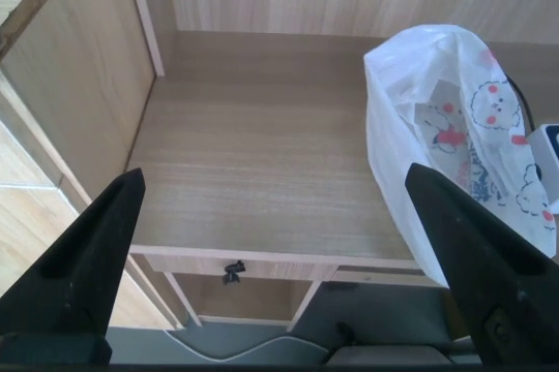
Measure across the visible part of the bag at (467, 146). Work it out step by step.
Physical size: about 19.7 cm
Endpoints: (374, 174), (524, 129)
Size in the image = sqrt((524 - 374)^2 + (174 - 129)^2) = 157 px
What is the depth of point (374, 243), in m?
0.437
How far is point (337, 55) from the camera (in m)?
0.644
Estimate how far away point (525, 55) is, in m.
0.645
